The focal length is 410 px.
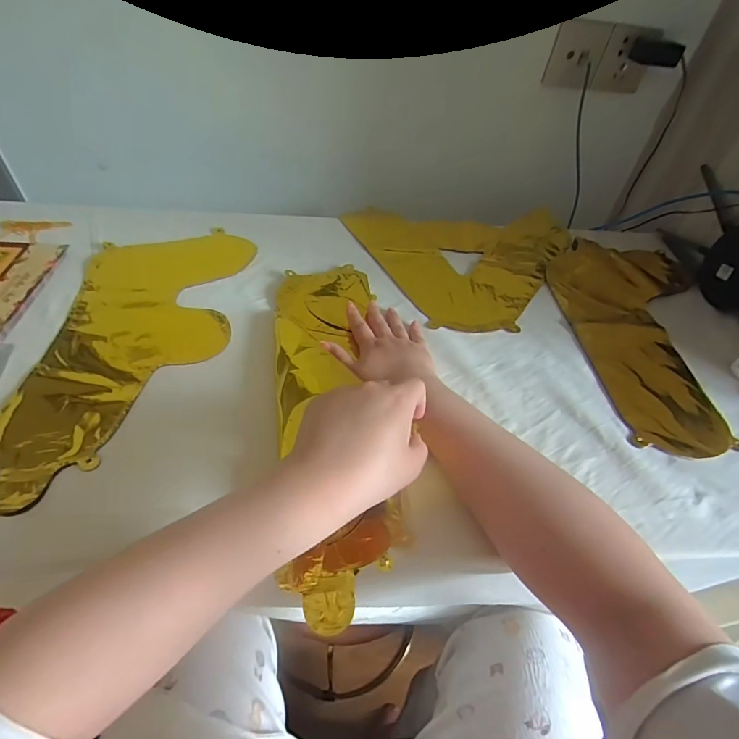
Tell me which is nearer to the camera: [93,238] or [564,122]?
[93,238]

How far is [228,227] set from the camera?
68.8 cm

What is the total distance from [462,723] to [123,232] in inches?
31.57

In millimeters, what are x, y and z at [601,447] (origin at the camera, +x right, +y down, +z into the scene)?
(240, 80, 423)

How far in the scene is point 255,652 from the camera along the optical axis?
458mm

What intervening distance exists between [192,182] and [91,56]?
0.251 meters

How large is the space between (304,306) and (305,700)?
851 mm

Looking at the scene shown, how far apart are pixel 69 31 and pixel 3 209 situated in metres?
0.342

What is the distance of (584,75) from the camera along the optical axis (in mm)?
688

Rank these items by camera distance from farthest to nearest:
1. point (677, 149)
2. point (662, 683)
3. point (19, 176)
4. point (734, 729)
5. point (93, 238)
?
point (19, 176), point (677, 149), point (93, 238), point (662, 683), point (734, 729)

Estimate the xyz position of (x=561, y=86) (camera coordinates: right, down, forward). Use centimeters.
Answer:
(33.3, -49.2, 71.4)

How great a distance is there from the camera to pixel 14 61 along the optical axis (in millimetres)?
722

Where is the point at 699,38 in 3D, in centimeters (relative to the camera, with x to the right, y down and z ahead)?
(54.0, -54.2, 67.1)

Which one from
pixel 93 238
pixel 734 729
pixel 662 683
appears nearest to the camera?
pixel 734 729

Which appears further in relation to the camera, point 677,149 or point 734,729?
point 677,149

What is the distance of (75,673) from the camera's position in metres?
0.227

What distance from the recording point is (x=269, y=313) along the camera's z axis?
530 millimetres

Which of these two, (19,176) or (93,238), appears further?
(19,176)

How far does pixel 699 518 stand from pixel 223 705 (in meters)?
0.498

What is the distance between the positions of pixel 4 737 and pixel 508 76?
3.339 ft

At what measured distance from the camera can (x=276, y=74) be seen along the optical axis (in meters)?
0.847

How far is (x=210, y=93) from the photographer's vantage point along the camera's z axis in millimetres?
832

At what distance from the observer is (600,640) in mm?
259
